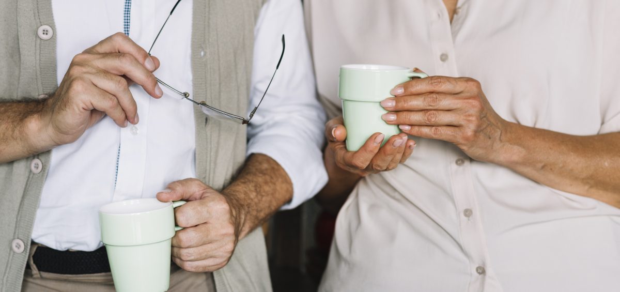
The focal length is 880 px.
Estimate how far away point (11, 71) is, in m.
1.11
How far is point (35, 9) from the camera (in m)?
1.09
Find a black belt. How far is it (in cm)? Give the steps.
Location: (71, 261)
Edge pixels: (27, 264), (109, 263)
Size in pixels = sqrt((109 - 27)^2 + (264 - 263)^2) = 82 px
Physical size ≈ 10.6 cm
Distance from the camera = focal length * physical size / size in pixels = 880 * 10.6 / 82 = 113.8 cm
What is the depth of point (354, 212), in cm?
125.8
